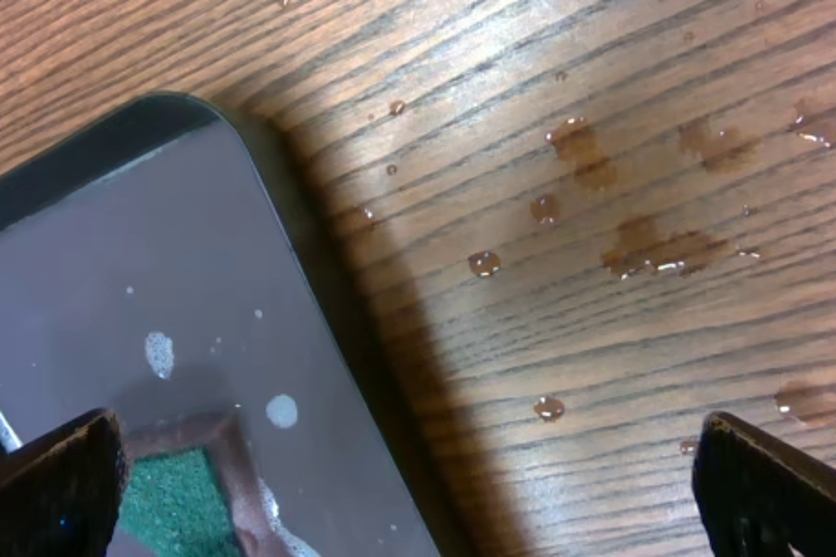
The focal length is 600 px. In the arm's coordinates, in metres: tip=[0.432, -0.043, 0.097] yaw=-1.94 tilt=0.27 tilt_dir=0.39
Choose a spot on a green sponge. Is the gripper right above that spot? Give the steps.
Green sponge: at (175, 512)
Where the gripper would land: (468, 260)
Offset right in the picture ≈ -0.099 m
Offset up in the picture ≈ -0.093 m
Picture right, in the arm's axes = (cos(yaw), sin(yaw)) = (cos(-1.94), sin(-1.94)) = (-0.361, -0.933)
Picture up, in the arm's axes = (-sin(yaw), cos(yaw)) = (0.933, -0.361)
Move = offset right · picture right + offset up · picture up = -0.099 · (-0.361, -0.933) + (-0.093) · (0.933, -0.361) = (-0.051, 0.126) m
Goal = tip + move = (0.432, -0.043) + (-0.051, 0.126) = (0.381, 0.083) m
Distance to move = √((-0.051)² + 0.126²) = 0.136 m
Lined up (within 0.02 m)? 0.136 ≥ 0.02, so no
